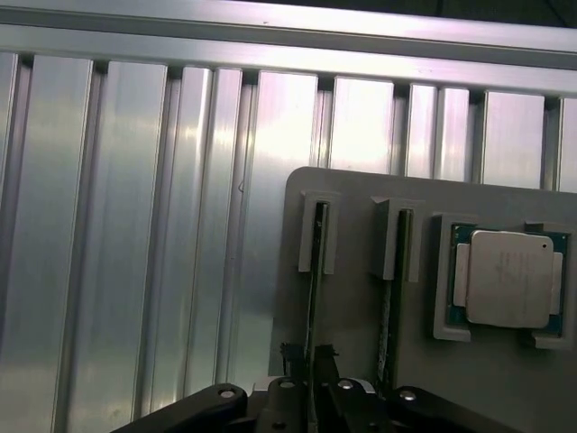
Suppose the ram stays put and the square silver processor chip seen at (509, 279) gets nudged toward it. Seen from the camera, does the square silver processor chip seen at (509, 279) slide left or right? left
For a vector drawn from the ram to the square silver processor chip seen at (509, 279) in image coordinates, does its horizontal component point left or right? right
